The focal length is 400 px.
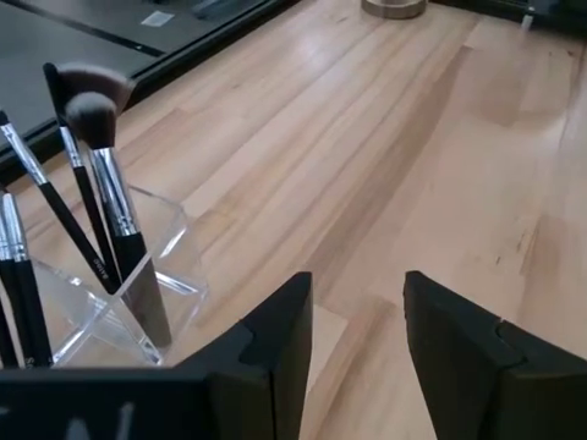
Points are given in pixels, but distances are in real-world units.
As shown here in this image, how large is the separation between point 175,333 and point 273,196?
0.13 metres

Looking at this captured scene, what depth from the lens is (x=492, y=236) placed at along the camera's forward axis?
28.9 centimetres

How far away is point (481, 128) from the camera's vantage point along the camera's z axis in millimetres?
377

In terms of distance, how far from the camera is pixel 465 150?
35.6 centimetres

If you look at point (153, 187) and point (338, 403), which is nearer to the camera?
point (338, 403)

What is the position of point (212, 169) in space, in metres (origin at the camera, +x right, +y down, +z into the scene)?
(-0.069, -0.043, 0.346)

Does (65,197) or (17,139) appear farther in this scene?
(65,197)

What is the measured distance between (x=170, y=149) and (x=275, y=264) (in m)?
0.16

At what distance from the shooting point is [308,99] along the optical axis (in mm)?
414

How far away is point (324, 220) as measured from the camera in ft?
1.00

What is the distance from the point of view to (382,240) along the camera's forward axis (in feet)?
0.95

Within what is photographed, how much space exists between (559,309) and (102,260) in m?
0.28

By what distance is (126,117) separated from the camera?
1.303 feet

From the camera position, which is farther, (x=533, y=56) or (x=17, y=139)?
(x=533, y=56)

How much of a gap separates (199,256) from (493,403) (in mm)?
241

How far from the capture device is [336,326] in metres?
0.25

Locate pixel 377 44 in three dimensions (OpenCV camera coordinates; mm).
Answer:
(106, -222, 495)
